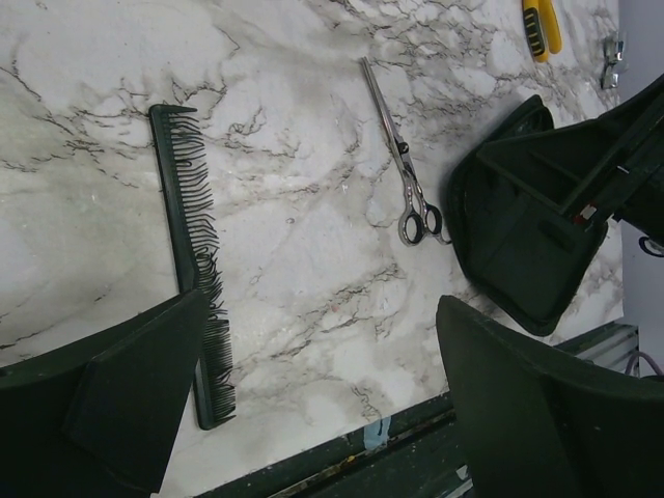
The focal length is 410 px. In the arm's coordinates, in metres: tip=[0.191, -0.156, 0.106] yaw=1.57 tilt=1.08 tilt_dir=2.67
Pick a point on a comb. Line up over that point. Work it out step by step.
Comb: at (192, 249)
Where the gripper would land: (211, 292)
Error right in the picture: about -0.011 m
Error up in the picture: about 0.024 m
Picture right, in the arm's axes = (cos(yaw), sin(yaw)) = (cos(1.57), sin(1.57)) = (0.001, 1.000)
Picture up, in the arm's axes = (-sin(yaw), cos(yaw)) = (-1.000, 0.001)
Move = error right * picture right + error up * picture up = -0.011 * (0.001, 1.000) + 0.024 * (-1.000, 0.001) = (-0.024, -0.011) m
New position = tip + move = (0.191, -0.156) + (-0.024, -0.011) = (0.167, -0.167) m
Length of the move = sqrt((-0.024)^2 + (-0.011)^2) = 0.026 m
Lined up already (within 0.02 m)? 0.026 >= 0.02, so no
